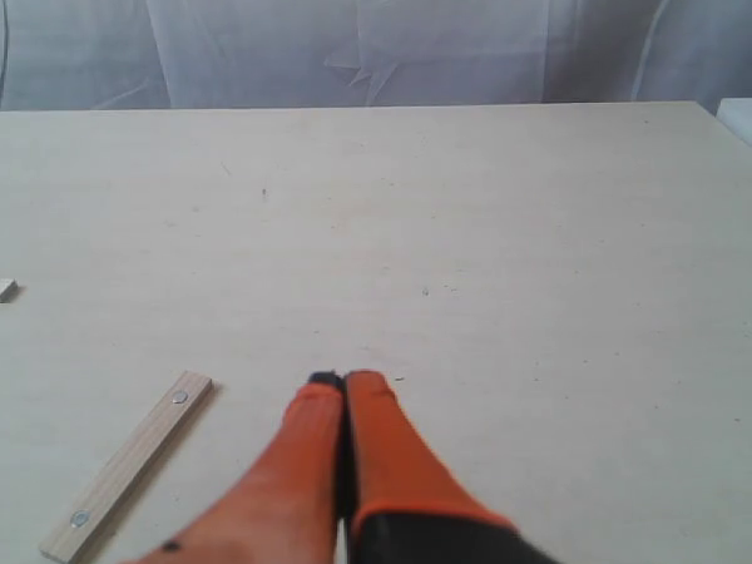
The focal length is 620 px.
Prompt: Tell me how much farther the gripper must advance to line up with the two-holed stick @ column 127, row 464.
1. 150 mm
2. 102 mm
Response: 1.

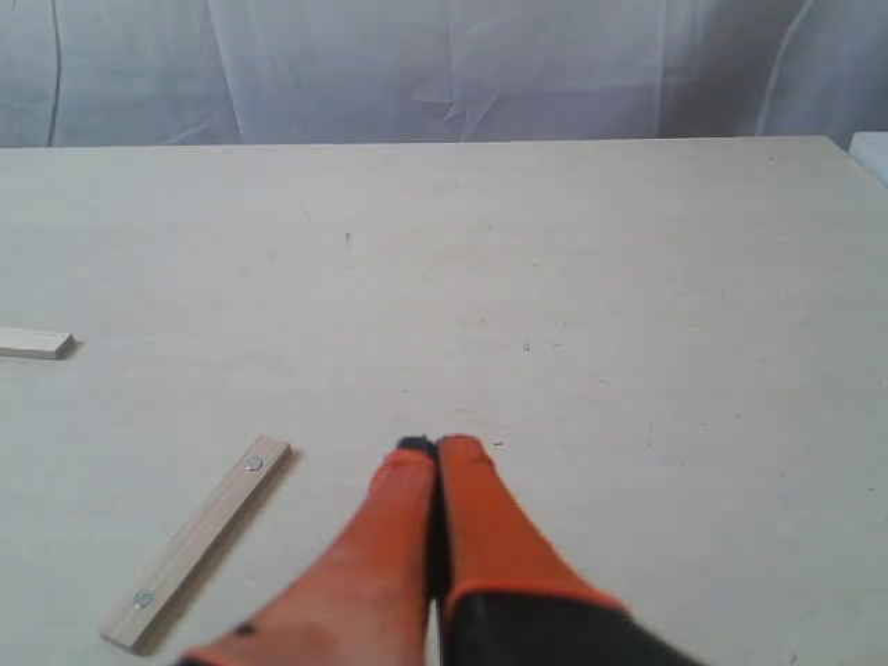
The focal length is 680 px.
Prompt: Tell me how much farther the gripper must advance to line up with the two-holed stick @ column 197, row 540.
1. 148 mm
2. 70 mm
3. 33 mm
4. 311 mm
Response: 1.

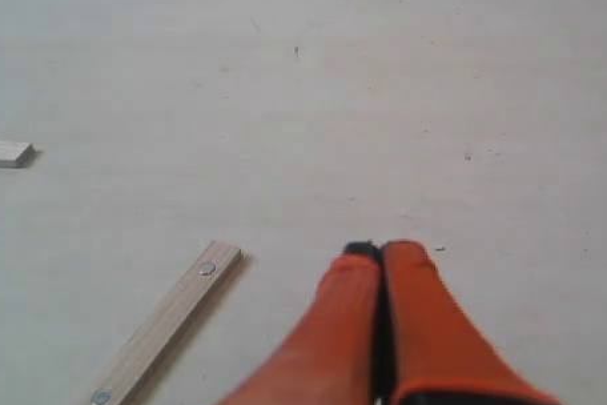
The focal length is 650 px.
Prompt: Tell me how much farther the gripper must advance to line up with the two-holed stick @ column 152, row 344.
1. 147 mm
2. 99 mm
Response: 1.

